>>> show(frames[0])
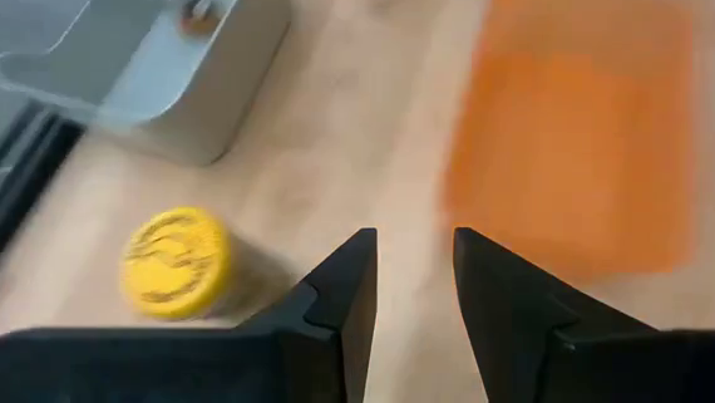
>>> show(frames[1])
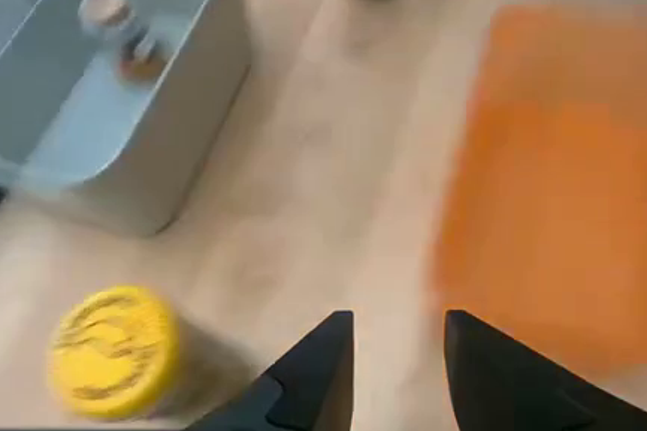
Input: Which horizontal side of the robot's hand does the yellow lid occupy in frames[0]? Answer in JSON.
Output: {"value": "left"}
